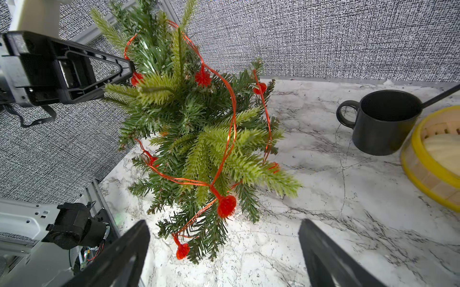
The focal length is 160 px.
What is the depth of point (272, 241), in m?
0.323
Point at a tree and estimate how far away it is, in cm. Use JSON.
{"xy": [178, 104], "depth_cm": 18.4}
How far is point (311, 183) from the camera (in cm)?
35.9
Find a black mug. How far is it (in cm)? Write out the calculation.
Location: (388, 110)
Edges: (373, 92), (393, 153)
Size in pixels = sqrt((393 - 373)^2 + (153 - 92)^2) = 64 px
Physical size ≈ 12.1 cm
Depth = focal length * physical size / size in pixels = 160 * 12.1 / 64 = 30.2 cm
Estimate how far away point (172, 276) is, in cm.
35.8
